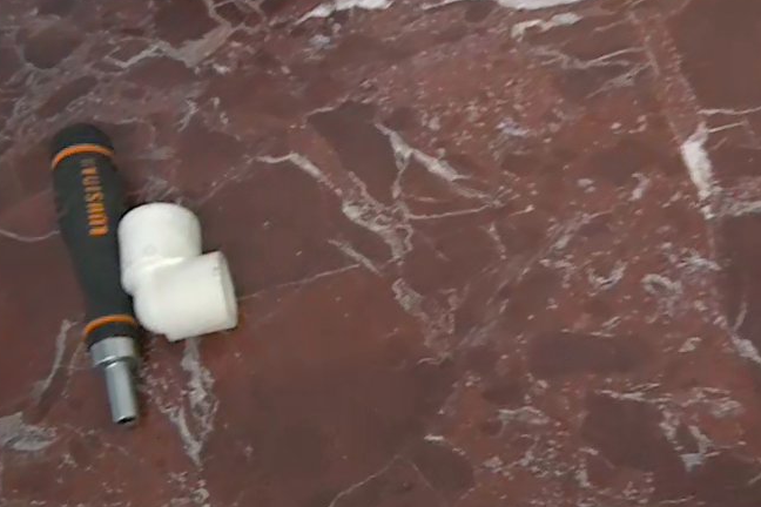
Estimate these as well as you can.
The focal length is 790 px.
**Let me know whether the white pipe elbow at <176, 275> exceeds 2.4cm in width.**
Yes

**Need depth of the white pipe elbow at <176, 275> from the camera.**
About 358mm.

